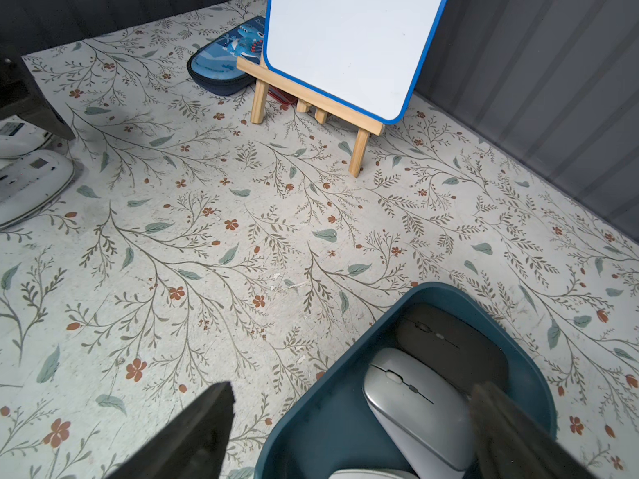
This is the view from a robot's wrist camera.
Direction to move the gripper sideways, toward the blue-framed whiteboard near (x=349, y=48): left.
To get the mouse near (x=418, y=406) to the position of the blue-framed whiteboard near (x=349, y=48), move it in camera terms 61 millimetres left, 352 millimetres up and 99 millimetres forward.
